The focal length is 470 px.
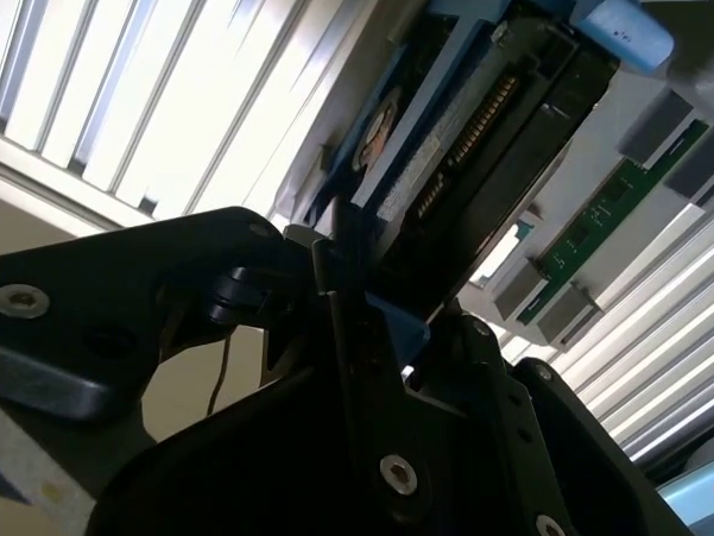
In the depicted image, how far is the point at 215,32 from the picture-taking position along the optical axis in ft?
0.754

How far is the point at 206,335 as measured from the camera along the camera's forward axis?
10.6 cm

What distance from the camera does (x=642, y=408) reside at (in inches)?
14.10

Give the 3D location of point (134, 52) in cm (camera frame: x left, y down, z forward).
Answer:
(11.2, -10.8, 23.5)

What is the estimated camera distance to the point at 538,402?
107 mm

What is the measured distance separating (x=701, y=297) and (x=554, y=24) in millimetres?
279

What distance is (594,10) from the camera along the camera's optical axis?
97 mm

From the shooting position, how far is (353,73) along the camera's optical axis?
0.228 metres

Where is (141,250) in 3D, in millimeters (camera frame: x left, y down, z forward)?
(40, -3, 89)

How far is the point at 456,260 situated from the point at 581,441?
0.164ft

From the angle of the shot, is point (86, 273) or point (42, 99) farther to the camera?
point (42, 99)

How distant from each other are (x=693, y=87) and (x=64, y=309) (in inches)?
5.32

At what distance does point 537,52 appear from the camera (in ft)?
0.348

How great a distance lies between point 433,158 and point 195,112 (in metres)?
0.173

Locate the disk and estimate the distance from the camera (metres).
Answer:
(460, 138), 0.116 metres

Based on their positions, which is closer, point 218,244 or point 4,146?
point 218,244

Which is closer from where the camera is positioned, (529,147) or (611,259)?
(529,147)

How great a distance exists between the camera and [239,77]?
0.240 metres
